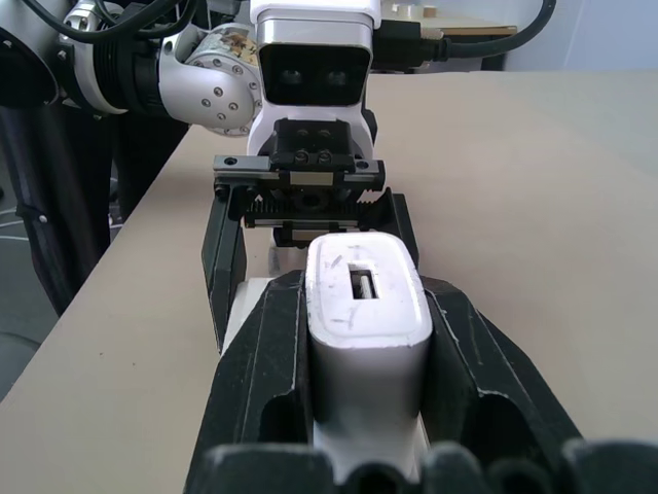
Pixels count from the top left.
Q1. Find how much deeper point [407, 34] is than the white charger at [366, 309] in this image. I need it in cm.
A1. 8.6 cm.

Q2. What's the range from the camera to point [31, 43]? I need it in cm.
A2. 22.2 cm.

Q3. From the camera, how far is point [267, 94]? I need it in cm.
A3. 16.3 cm.

